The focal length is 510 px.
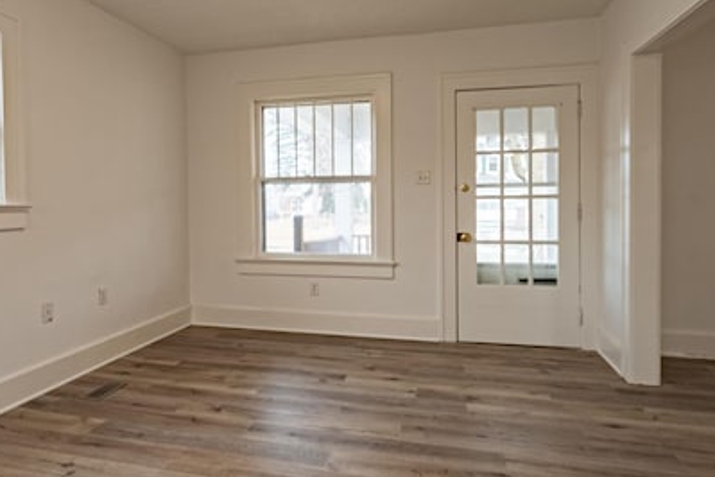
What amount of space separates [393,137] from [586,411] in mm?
2384

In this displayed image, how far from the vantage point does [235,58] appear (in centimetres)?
438

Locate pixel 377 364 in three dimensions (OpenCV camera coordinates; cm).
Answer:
(12, 87, 363)

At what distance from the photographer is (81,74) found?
3.15 metres

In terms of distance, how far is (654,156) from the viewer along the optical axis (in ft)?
10.6

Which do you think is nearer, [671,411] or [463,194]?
[671,411]

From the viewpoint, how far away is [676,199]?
3916 mm

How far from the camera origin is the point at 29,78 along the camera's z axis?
274cm

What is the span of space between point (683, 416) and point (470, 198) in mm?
1949

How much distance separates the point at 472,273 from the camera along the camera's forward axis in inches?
167

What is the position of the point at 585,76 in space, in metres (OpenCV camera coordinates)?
(1.70, -1.24, 3.97)

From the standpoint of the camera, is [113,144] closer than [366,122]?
Yes

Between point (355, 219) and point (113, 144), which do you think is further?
point (355, 219)

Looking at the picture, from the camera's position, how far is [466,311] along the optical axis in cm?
425

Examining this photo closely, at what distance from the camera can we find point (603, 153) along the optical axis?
3882mm

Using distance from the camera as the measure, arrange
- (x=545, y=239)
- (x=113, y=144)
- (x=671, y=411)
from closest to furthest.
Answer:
(x=671, y=411) < (x=113, y=144) < (x=545, y=239)

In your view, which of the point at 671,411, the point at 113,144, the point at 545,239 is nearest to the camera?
the point at 671,411

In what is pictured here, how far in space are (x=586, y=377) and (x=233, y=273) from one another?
2.87 m

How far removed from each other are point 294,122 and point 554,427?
9.92ft

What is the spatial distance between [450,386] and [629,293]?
125cm

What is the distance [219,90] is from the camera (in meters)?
4.44

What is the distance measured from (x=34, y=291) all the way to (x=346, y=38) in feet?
9.86

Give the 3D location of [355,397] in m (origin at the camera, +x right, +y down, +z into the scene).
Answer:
(-0.03, 0.92, 3.03)
